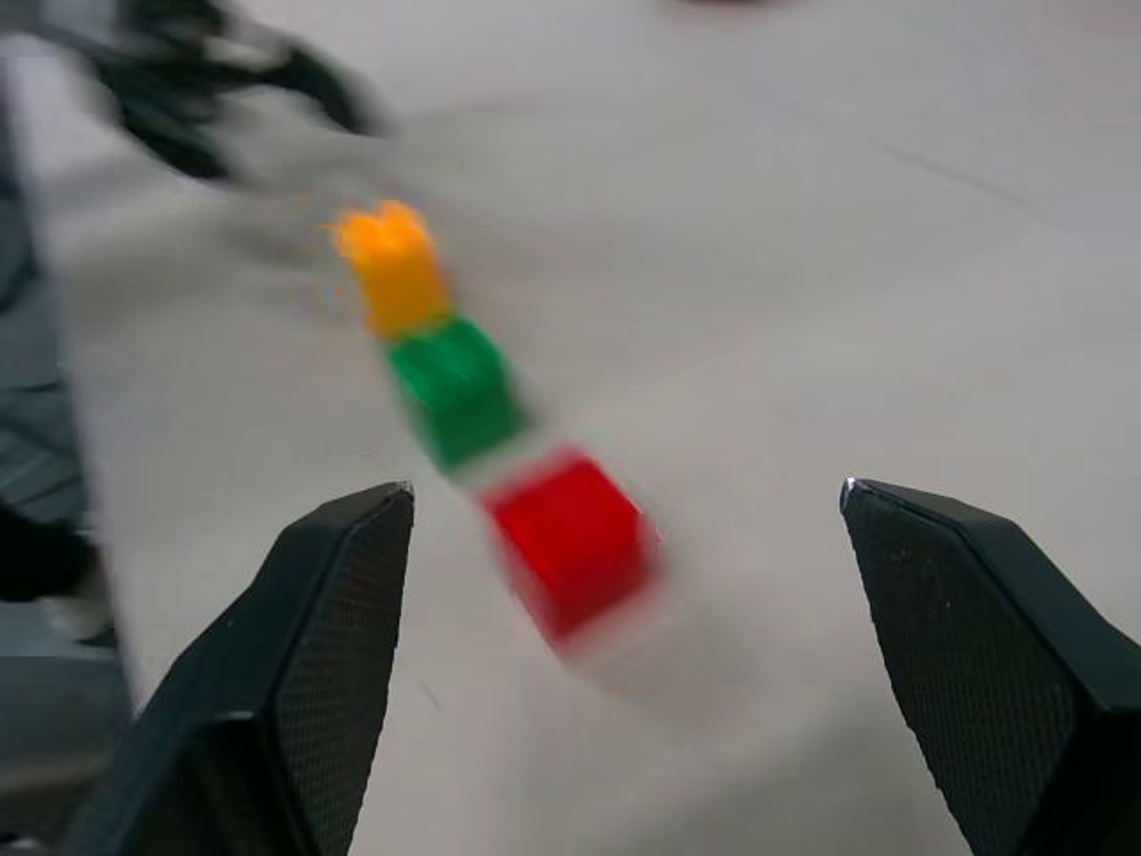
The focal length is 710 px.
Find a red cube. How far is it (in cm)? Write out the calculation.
Location: (580, 543)
Endpoints: (530, 475), (612, 604)
Apparent size = √((612 − 530)² + (604 − 475)²) = 153 px
Real size ≈ 3.6 cm
Depth = focal length × real size / apparent size = 710 × 3.6 / 153 = 16.7 cm
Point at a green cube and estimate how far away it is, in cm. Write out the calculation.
Location: (450, 370)
Endpoints: (432, 329), (483, 452)
Apparent size = √((483 − 432)² + (452 − 329)²) = 133 px
Real size ≈ 4.0 cm
Depth = focal length × real size / apparent size = 710 × 4.0 / 133 = 21.4 cm
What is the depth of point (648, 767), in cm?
15.0
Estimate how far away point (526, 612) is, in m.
0.185
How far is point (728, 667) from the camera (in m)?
0.165
